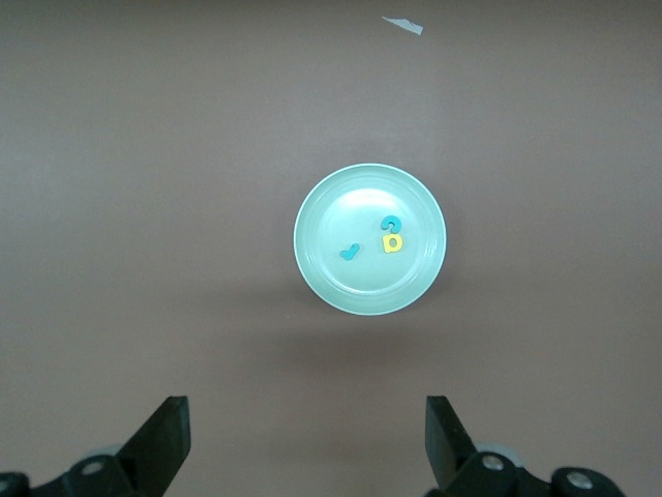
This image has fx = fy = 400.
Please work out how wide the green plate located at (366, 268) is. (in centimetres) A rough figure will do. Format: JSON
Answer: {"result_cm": 20}
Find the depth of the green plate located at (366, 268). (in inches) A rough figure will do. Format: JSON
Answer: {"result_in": 21}
